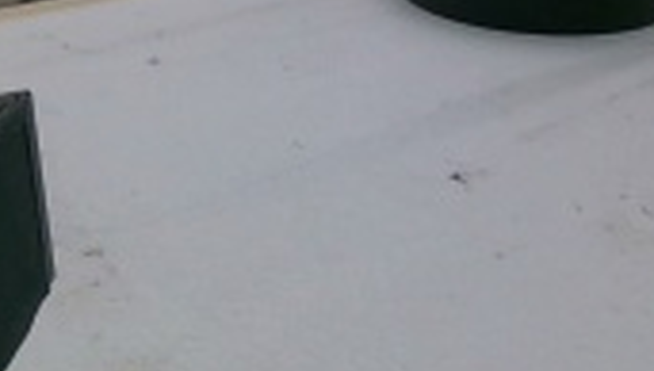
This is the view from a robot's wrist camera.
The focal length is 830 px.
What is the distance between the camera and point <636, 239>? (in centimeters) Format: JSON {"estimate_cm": 24.2}
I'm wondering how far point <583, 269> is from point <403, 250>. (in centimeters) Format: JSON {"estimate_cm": 5.0}
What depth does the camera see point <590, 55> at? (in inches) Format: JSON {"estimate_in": 14.8}
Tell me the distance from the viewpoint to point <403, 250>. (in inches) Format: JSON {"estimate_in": 9.4}
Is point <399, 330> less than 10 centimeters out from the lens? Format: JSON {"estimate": false}
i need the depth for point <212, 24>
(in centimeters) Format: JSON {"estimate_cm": 40.6}
